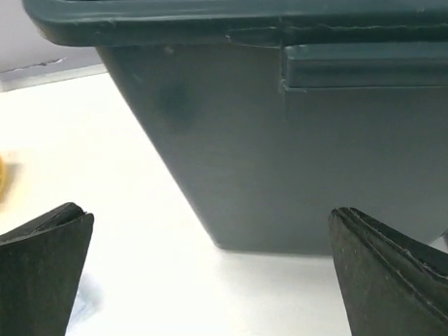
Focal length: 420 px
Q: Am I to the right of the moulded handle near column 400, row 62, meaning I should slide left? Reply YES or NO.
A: NO
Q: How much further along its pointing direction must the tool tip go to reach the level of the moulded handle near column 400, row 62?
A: 30 mm forward.
